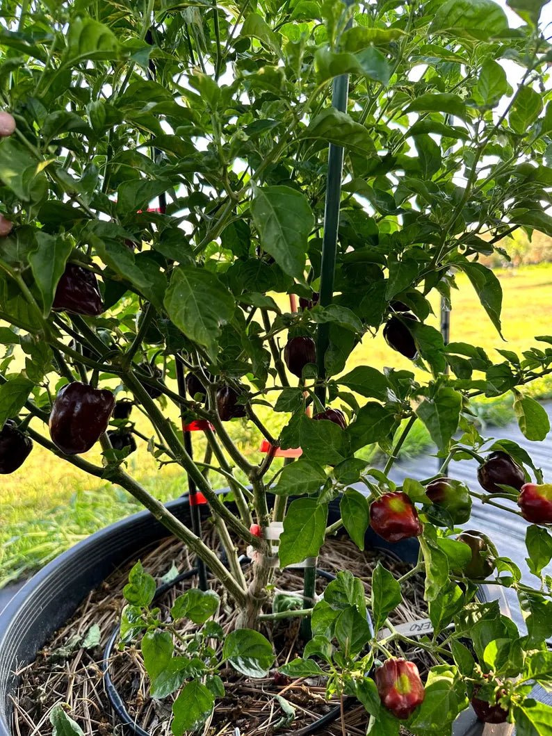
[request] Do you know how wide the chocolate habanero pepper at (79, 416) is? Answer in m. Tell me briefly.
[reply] Somewhere near 0.038 m.
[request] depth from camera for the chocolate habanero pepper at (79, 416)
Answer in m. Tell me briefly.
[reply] Roughly 0.543 m from the viewpoint.
